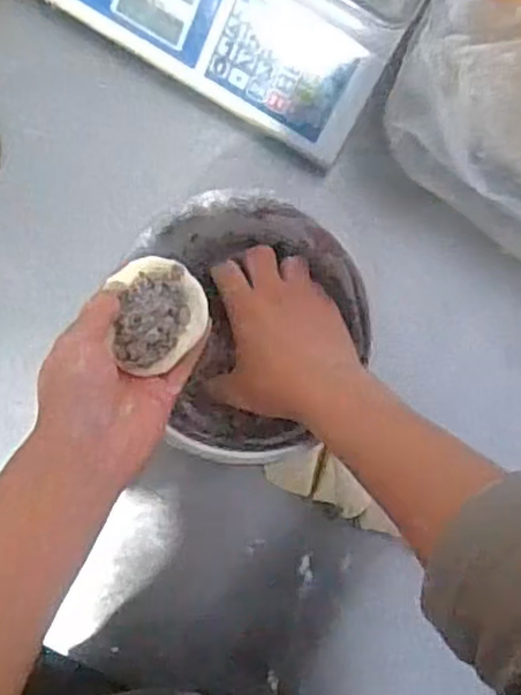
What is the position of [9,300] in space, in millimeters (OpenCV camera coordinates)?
(-213, -39, 649)

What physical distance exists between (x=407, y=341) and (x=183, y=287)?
26.1 centimetres

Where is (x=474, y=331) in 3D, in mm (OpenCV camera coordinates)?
(198, -14, 673)

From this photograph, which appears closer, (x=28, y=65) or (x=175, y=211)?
(x=175, y=211)

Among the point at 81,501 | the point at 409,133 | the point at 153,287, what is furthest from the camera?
the point at 409,133

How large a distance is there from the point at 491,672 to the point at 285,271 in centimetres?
33.4

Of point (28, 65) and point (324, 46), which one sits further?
point (28, 65)

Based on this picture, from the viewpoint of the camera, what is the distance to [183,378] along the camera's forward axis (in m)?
0.52

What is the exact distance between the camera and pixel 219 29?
1.986 feet

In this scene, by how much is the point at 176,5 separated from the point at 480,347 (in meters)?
0.39

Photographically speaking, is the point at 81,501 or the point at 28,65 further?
the point at 28,65

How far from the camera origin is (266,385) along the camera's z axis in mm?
531

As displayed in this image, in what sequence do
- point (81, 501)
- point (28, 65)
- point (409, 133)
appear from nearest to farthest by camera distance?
point (81, 501) < point (409, 133) < point (28, 65)

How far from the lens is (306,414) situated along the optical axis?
49.4 centimetres

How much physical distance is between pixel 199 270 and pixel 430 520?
28.2 cm

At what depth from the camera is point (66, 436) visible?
0.44 meters

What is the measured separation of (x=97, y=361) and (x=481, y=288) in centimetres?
36.8

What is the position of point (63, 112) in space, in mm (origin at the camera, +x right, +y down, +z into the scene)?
(-166, -199, 654)

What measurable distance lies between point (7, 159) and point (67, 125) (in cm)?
5.9

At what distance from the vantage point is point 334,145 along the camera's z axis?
63.4cm

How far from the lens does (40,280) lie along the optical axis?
65.4 centimetres

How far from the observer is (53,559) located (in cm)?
41.9

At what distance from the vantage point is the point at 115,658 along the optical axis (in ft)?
2.04
